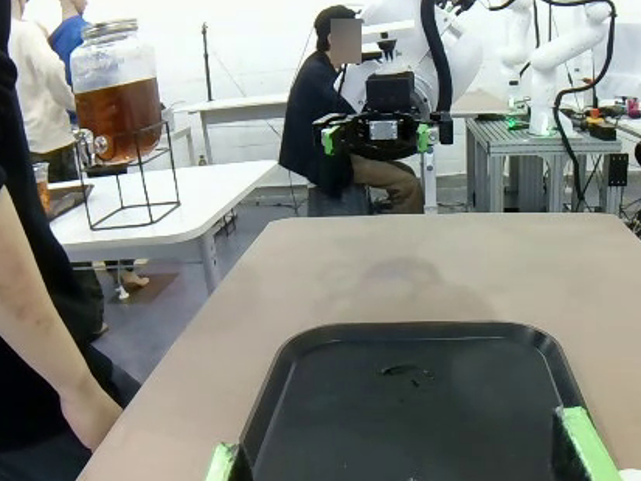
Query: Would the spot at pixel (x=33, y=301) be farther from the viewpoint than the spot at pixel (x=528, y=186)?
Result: No
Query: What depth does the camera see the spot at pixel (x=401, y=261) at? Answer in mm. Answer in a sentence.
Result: The z-distance from the camera to the spot at pixel (x=401, y=261) is 745 millimetres.
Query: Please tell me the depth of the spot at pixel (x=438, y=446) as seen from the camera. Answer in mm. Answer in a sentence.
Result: The z-distance from the camera to the spot at pixel (x=438, y=446) is 395 millimetres.
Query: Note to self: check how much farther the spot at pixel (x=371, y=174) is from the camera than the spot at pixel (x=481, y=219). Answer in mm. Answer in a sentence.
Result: The distance from the camera to the spot at pixel (x=371, y=174) minus the distance to the spot at pixel (x=481, y=219) comes out to 1689 millimetres.
